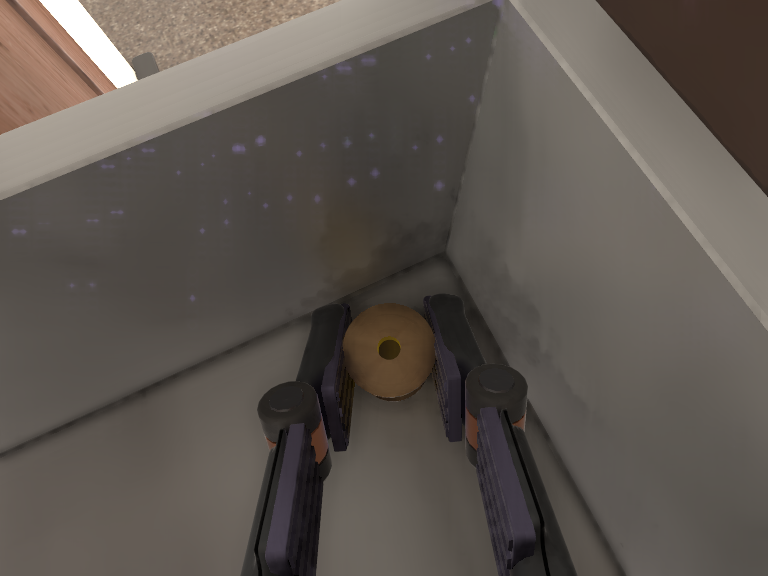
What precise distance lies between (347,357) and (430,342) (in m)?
0.025

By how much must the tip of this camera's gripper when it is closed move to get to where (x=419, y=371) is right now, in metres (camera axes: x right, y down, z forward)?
(0.008, 0.003, -0.017)

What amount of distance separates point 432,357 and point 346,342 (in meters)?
0.026

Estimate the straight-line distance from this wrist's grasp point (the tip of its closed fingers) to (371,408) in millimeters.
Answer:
34

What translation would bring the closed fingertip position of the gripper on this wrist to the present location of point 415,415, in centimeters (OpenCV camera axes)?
(1.0, 2.7, 2.0)

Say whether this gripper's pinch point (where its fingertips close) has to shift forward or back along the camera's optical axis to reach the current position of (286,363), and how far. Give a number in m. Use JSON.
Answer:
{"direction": "forward", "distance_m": 0.029}

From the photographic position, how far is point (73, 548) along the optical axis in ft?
0.484

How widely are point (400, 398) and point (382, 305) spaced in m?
0.046

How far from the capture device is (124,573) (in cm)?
14.4

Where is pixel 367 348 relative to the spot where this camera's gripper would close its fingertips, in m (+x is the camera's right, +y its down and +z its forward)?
(-0.007, -0.003, -0.015)

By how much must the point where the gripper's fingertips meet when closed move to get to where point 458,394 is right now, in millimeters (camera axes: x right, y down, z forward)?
(17, 6, -29)

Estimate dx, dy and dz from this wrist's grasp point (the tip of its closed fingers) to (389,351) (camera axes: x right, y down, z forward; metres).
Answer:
(-0.001, -0.002, -0.010)

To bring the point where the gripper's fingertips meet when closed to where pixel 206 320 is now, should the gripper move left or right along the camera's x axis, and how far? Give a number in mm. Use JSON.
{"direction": "left", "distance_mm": 60}

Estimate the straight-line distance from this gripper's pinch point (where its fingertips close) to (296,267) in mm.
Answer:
41

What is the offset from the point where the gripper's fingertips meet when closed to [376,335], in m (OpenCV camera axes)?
(-0.004, -0.007, -0.014)

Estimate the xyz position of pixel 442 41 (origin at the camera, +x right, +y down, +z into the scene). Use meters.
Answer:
(0.010, -0.043, 0.071)

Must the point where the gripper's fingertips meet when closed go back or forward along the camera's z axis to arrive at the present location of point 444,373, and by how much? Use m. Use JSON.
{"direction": "back", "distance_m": 0.027}

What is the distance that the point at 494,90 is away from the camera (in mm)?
83

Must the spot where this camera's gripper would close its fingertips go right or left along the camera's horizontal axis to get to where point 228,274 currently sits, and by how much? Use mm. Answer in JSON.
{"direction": "left", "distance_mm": 45}

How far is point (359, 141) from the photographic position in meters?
0.085
